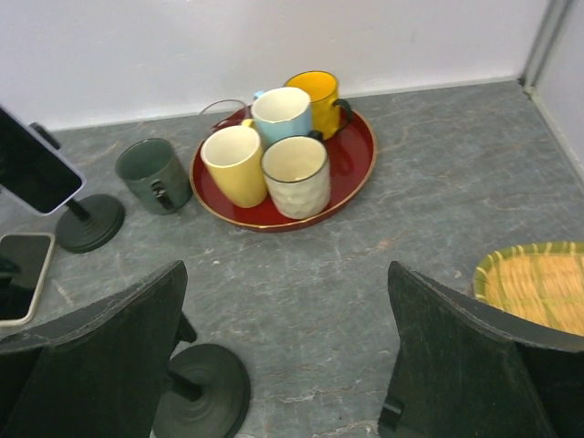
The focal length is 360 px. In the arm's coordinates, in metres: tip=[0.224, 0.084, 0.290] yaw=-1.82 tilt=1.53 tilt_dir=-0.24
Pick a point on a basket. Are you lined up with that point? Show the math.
Basket: at (539, 286)
Going straight down, the gripper lands at: (336, 404)
Offset right in the image ≈ 0.235 m
Offset up in the image ≈ 0.108 m
Image right, in the arm's axes = (cos(yaw), sin(yaw)) = (cos(-1.82), sin(-1.82)) = (-0.247, -0.969)
Image up, in the arm's axes = (-sin(yaw), cos(yaw)) = (0.969, -0.247)
Move = offset right × image right + offset up × image up = 0.235 × (-0.247, -0.969) + 0.108 × (0.969, -0.247) = (0.047, -0.254) m
Target = tip + move = (0.224, 0.084) + (0.047, -0.254) = (0.271, -0.170) m
Length of the move = √(0.047² + (-0.254)²) = 0.258 m
Lined up (within 0.02 m)? 0.258 ≥ 0.02, so no
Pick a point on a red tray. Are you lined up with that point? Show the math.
Red tray: at (354, 169)
Going straight down, the gripper lands at: (336, 404)
Offset right in the image ≈ 0.055 m
Offset up in the image ≈ 0.329 m
Image right, in the arm's axes = (cos(yaw), sin(yaw)) = (cos(-1.82), sin(-1.82)) = (-0.247, -0.969)
Image up, in the arm's axes = (-sin(yaw), cos(yaw)) = (0.969, -0.247)
Move = offset right × image right + offset up × image up = 0.055 × (-0.247, -0.969) + 0.329 × (0.969, -0.247) = (0.305, -0.135) m
Target = tip + move = (0.224, 0.084) + (0.305, -0.135) = (0.529, -0.051) m
Length of the move = √(0.305² + (-0.135)²) = 0.334 m
Lined up (within 0.02 m)? 0.334 ≥ 0.02, so no
